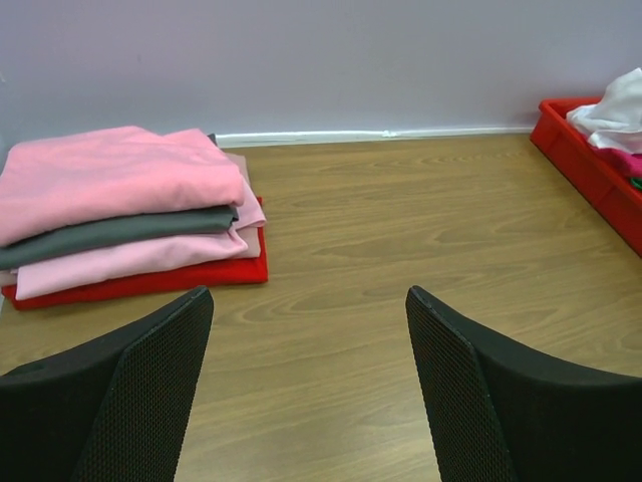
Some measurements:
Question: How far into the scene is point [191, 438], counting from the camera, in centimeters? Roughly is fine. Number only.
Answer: 37

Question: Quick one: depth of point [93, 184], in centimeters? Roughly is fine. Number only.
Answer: 41

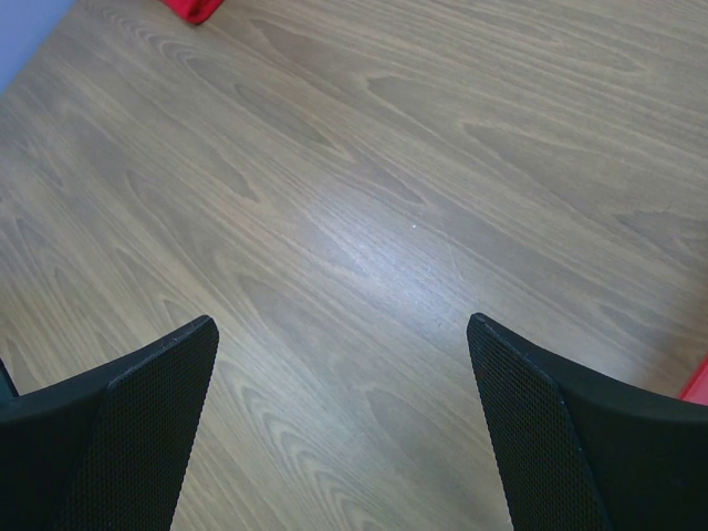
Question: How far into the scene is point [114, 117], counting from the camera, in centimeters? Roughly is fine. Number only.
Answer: 53

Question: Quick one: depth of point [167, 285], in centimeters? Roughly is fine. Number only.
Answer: 42

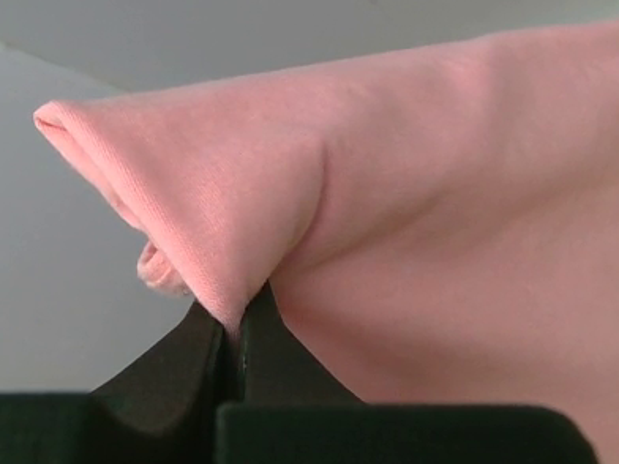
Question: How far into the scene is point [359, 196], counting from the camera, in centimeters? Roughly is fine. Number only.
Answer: 15

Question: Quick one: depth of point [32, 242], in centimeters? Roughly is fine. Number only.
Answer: 43

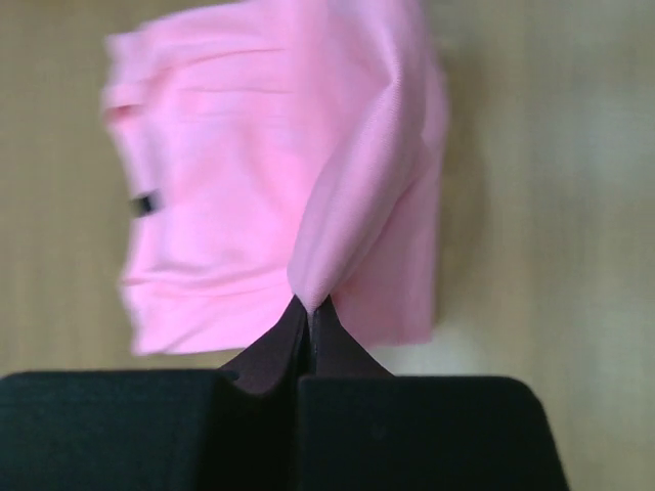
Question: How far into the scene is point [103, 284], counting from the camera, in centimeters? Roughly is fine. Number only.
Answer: 36

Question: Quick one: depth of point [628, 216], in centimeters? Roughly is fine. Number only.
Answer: 21

